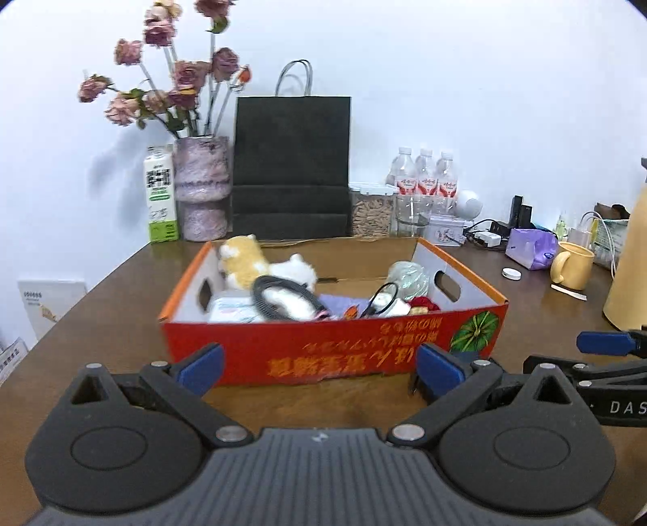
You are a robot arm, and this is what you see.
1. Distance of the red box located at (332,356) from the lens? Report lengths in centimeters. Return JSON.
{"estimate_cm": 24.9}
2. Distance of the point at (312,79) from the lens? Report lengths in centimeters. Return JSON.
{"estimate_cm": 64.0}
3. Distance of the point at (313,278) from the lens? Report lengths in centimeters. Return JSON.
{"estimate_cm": 40.0}
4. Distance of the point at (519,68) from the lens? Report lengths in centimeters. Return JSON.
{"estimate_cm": 62.8}
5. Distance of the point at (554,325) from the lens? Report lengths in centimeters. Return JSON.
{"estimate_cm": 34.8}
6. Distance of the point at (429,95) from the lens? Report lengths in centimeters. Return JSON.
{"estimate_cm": 66.8}
